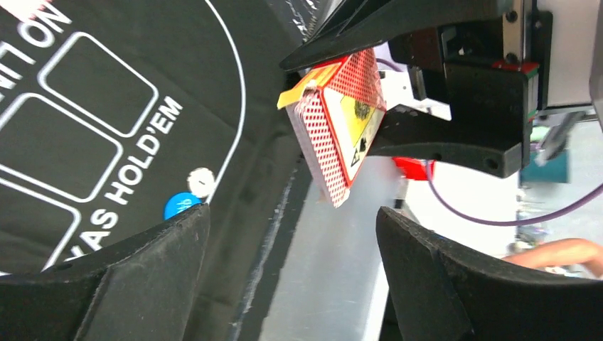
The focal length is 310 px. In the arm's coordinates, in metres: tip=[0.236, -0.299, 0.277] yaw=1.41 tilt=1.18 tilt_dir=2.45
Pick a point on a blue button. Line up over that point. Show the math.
Blue button: at (185, 198)
Spot straight below the gripper: (98, 196)
Offset right in the image ≈ 0.096 m
Offset up in the image ≈ -0.005 m
Image right, in the arm's axes = (cos(yaw), sin(yaw)) = (cos(1.41), sin(1.41)) = (0.160, 0.987)
Image up, in the arm's axes = (-sin(yaw), cos(yaw)) = (-0.987, 0.160)
Move = offset right · image right + offset up · image up = 0.096 · (0.160, 0.987) + (-0.005) · (-0.987, 0.160) = (0.020, 0.094) m
Goal = tip + move = (0.236, -0.299) + (0.020, 0.094) = (0.256, -0.205) m
Length of the move = √(0.020² + 0.094²) = 0.096 m
Lined up before the move (within 0.02 m)? 0.096 ≥ 0.02, so no
